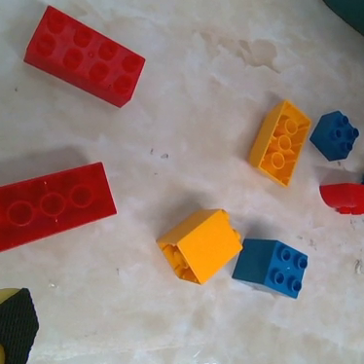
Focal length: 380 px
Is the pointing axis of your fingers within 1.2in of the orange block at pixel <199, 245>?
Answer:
No.
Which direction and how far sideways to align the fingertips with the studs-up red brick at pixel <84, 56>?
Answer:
8.0cm to the left.
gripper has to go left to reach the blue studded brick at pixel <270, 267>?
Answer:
No.
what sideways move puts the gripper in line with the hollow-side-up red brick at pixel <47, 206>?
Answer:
9.1cm to the left.
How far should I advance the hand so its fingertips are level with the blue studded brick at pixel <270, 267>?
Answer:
13.3cm.
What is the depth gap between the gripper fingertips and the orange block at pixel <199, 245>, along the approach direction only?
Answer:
12.3cm.
